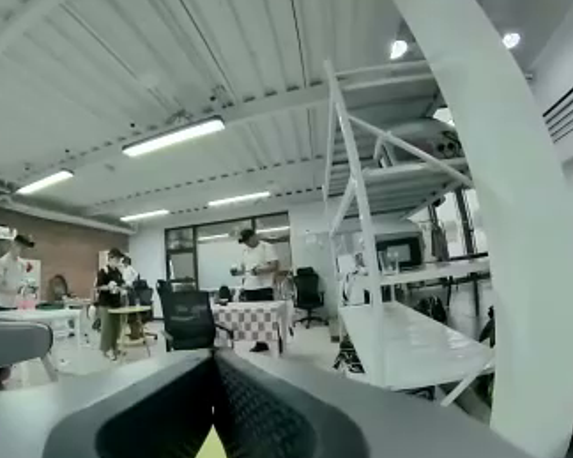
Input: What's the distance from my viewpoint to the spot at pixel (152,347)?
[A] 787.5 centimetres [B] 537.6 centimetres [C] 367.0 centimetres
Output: [C]
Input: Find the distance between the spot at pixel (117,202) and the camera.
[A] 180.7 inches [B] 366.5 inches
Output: [A]
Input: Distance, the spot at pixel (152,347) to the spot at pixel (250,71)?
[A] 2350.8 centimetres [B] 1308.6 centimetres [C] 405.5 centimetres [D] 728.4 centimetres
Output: [C]
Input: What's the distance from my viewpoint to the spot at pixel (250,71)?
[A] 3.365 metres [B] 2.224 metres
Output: [B]
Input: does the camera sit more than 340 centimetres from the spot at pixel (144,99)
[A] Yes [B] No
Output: [B]
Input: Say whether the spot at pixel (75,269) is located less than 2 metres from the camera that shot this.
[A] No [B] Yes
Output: [A]
